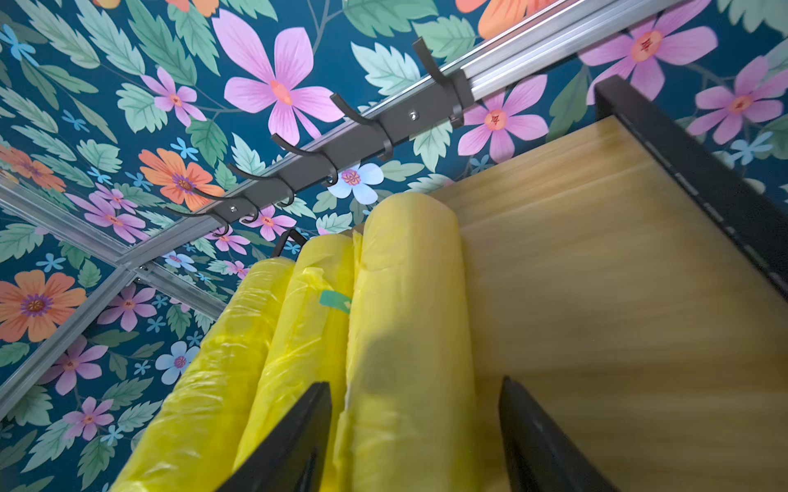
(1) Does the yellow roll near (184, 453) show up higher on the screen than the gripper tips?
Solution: No
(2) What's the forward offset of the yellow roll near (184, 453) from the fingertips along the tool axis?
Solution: Approximately 0.7 centimeters
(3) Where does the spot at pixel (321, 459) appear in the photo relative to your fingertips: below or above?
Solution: Below
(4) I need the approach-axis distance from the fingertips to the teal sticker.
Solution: Approximately 5.7 centimeters
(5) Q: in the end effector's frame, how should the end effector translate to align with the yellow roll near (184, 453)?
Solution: 10.1 centimeters to the left and 4.7 centimeters down
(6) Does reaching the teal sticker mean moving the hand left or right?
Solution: Left
